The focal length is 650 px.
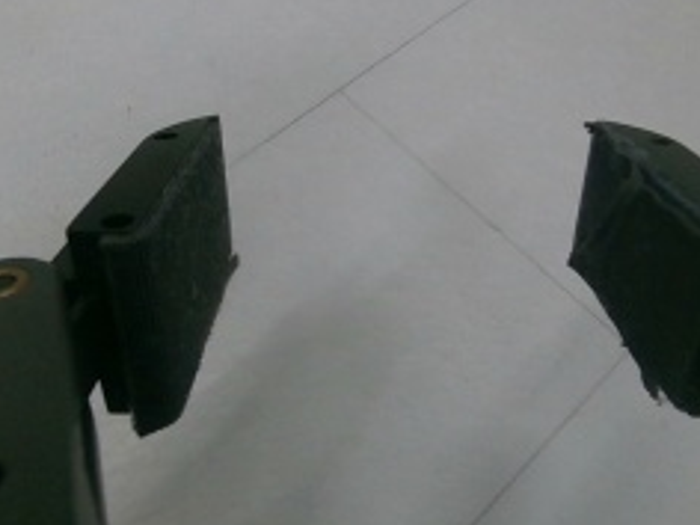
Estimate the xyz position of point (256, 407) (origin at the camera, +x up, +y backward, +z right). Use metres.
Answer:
(-0.029, -0.130, -0.018)

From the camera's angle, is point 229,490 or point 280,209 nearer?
point 229,490

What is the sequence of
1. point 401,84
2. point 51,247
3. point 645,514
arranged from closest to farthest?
point 645,514 → point 51,247 → point 401,84

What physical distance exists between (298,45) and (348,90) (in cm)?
2.0

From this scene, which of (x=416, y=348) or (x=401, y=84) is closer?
(x=416, y=348)

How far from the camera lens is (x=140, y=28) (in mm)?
172

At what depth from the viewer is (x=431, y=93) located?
0.164 metres

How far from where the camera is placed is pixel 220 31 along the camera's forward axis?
172 millimetres

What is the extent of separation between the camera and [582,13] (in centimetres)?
17.6

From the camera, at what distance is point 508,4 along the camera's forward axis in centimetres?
17.7

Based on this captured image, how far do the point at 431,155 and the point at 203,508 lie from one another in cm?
9.2

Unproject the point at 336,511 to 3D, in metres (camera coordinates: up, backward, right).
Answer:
(-0.046, -0.122, -0.002)

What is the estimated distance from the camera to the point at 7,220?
147 millimetres

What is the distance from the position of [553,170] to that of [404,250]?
0.140 ft

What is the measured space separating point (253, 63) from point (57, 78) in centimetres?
5.0

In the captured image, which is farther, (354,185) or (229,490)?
(354,185)

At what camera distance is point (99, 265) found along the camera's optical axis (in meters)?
0.079

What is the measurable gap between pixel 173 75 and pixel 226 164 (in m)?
0.032

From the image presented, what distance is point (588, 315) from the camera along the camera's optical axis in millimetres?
138

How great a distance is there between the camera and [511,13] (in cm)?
17.6

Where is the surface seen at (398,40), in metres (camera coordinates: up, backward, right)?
(0.060, -0.171, 0.013)

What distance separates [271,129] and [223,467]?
80 mm

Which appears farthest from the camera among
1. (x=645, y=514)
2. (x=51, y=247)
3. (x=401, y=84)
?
(x=401, y=84)
